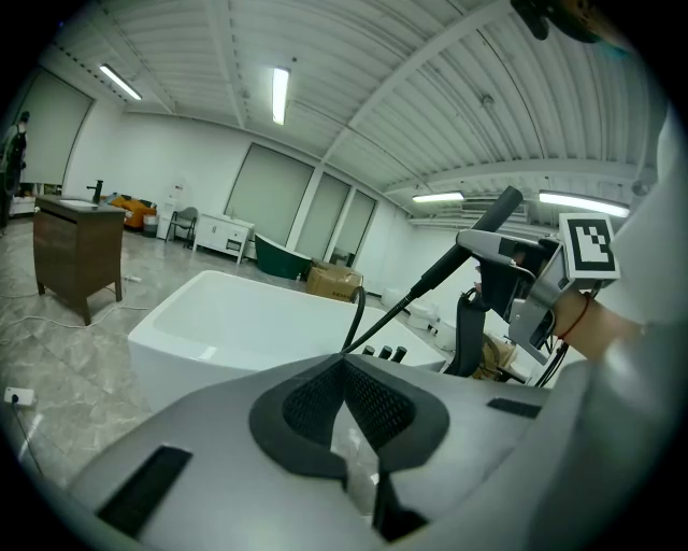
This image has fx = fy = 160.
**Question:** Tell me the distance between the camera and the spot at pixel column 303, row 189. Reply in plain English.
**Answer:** The camera sees the spot at pixel column 303, row 189 at a depth of 3.61 meters.

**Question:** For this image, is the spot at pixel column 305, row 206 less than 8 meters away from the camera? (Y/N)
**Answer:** Y

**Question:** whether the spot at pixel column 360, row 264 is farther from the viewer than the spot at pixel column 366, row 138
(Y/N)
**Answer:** Y

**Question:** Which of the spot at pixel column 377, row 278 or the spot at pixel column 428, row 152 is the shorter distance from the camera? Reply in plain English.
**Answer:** Between the spot at pixel column 377, row 278 and the spot at pixel column 428, row 152, the one that comes first in depth is the spot at pixel column 428, row 152.

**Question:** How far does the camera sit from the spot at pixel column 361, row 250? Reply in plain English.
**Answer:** The spot at pixel column 361, row 250 sits 4.44 meters from the camera.

